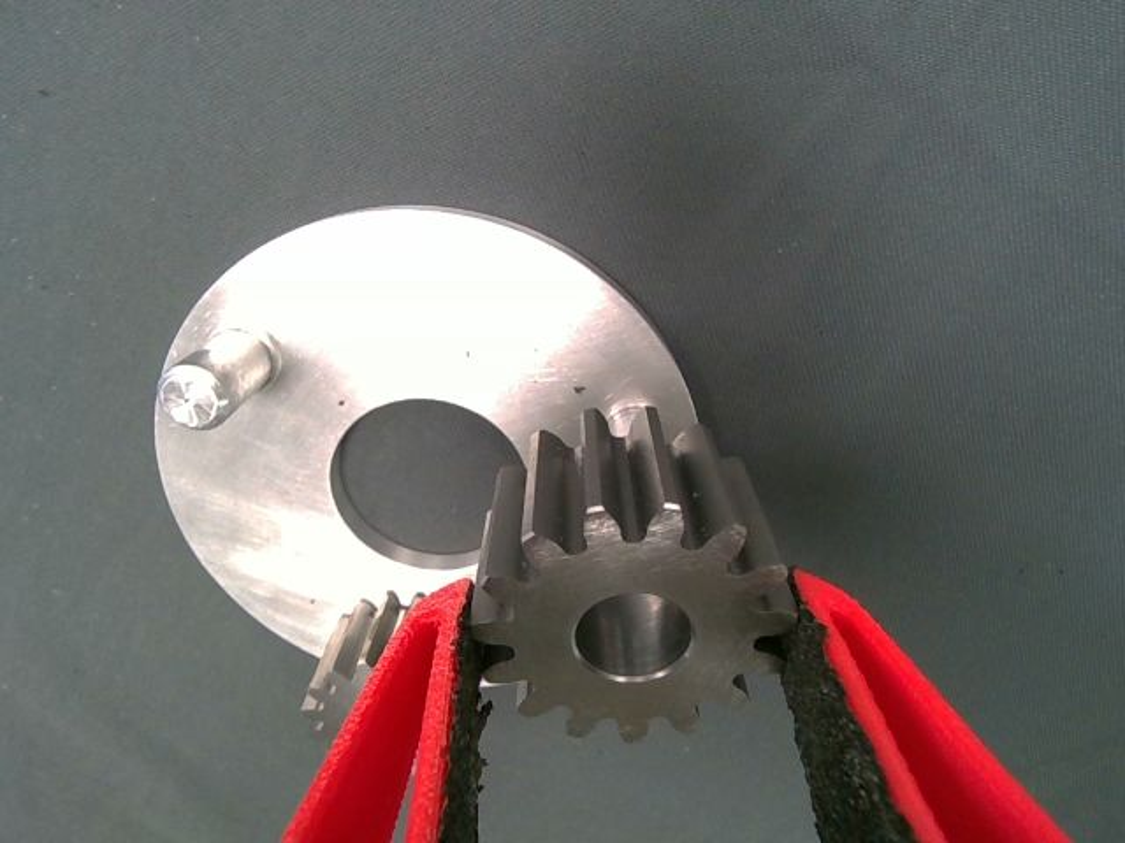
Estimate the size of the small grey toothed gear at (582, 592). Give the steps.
Physical span ≈ 3.9 cm
Edges: (476, 636), (763, 519)
Apparent span = √((763 − 476)² + (636 − 519)²) = 310 px
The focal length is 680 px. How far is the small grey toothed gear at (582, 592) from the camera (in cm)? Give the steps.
Distance from the camera = focal length × physical span ÷ apparent span = 680 × 3.9 ÷ 310 = 8.6 cm
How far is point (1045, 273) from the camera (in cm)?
15.0
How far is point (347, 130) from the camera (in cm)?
13.9
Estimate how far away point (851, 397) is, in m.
0.163
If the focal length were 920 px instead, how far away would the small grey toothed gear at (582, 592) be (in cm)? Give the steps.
Distance from the camera = focal length × physical span ÷ apparent span = 920 × 3.9 ÷ 310 = 11.6 cm
